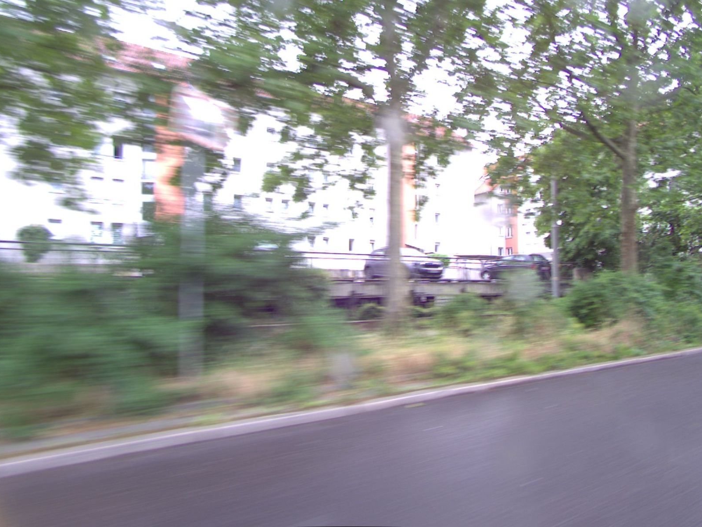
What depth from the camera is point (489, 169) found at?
446 inches

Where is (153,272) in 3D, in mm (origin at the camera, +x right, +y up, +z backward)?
(-2300, -99, -5027)

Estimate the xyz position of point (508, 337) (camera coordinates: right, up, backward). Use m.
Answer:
(2.89, -1.30, -7.94)

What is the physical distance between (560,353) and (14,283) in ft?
23.7

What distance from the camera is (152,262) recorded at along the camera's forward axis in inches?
207

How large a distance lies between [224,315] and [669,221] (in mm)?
29217

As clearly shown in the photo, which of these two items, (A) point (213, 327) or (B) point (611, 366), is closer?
(A) point (213, 327)

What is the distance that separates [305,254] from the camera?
18.8 feet

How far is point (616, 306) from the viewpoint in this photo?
8851 millimetres

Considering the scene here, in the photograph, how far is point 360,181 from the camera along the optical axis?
11.3 meters

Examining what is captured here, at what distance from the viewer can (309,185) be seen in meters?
10.1

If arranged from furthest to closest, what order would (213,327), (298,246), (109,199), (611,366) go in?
(109,199), (611,366), (213,327), (298,246)

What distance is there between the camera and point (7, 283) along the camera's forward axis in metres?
4.02

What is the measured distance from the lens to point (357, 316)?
13.1 meters

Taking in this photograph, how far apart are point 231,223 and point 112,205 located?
25.7 meters

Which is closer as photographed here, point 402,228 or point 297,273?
point 297,273

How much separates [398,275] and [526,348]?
233cm

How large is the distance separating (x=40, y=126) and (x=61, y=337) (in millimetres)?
2854

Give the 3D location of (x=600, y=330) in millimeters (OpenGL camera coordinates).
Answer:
(4738, -1222, -8190)

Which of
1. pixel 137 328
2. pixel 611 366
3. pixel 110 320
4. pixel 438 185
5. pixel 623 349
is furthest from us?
pixel 438 185

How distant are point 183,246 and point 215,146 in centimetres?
118

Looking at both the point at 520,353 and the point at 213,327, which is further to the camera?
the point at 520,353

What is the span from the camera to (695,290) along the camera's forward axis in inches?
444
